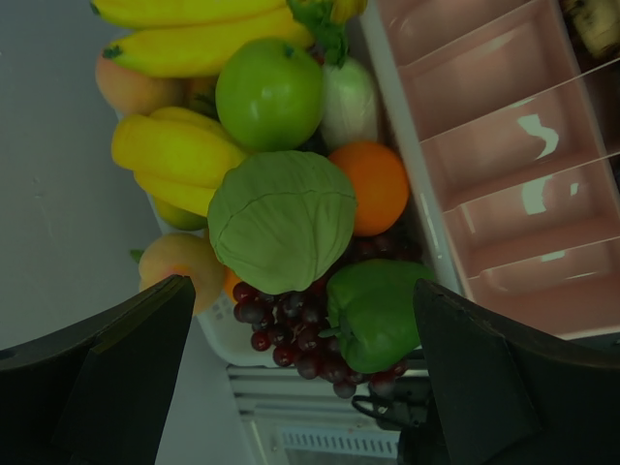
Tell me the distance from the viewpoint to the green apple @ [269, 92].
Estimated at 252 mm.
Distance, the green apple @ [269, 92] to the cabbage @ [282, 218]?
Just about 91 mm.
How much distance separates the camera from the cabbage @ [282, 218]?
The cabbage @ [282, 218] sits about 220 mm away.
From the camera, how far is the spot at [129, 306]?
About 106 mm.
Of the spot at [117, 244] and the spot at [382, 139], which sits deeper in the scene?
The spot at [117, 244], by depth.
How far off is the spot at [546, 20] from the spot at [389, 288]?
Looks like 230 mm.
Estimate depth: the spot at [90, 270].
It's roughly 386 mm from the lens.
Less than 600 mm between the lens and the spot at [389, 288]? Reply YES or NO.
YES
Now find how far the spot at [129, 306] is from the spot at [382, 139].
About 269 mm, straight-line.
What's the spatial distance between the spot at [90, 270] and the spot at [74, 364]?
About 361 mm.
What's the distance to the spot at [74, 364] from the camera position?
Approximately 73 mm.
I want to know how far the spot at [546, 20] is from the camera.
Depth: 278 mm.
